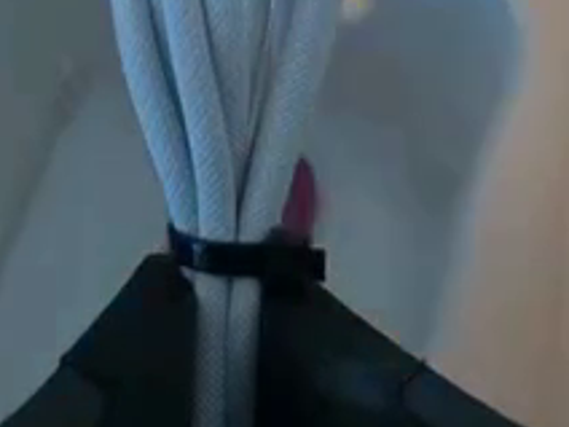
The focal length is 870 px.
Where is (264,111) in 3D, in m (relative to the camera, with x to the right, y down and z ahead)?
(-0.002, -0.011, 0.096)

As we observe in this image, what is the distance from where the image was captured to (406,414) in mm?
70

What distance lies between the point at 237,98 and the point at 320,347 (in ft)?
0.096

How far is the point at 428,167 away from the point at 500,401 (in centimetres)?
7.3

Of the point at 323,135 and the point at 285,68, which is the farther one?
the point at 323,135

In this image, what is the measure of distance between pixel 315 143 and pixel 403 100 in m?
0.031

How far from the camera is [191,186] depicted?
0.095 m

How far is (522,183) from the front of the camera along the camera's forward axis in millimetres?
280

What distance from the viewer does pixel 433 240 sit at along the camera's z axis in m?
0.272

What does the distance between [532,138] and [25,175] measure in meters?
0.159

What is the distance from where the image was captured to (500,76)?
224 millimetres

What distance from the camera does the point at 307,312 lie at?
0.090 m

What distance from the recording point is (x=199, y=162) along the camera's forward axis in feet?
0.304

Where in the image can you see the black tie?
(248, 256)

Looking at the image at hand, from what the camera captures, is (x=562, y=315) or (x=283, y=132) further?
(x=562, y=315)

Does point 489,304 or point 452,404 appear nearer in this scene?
point 452,404

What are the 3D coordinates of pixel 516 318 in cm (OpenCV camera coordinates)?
(6.5, 2.9, 26.3)

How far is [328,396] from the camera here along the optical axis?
0.242ft
